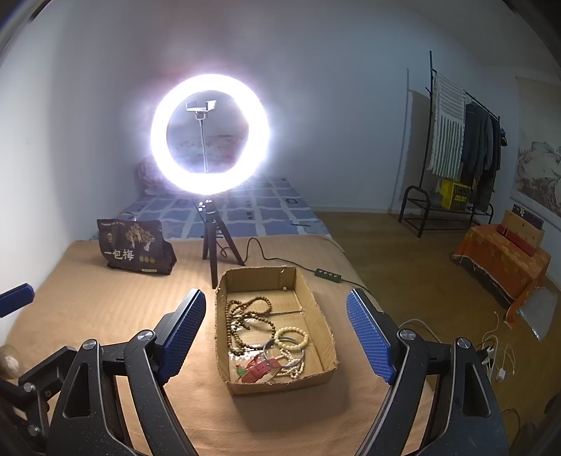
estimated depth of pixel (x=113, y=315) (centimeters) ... 35.3
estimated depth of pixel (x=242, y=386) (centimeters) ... 22.8
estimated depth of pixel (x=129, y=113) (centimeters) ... 87.8
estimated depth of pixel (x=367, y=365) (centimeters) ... 30.9
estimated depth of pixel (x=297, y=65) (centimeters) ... 133.4
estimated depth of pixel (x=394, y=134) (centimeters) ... 167.0
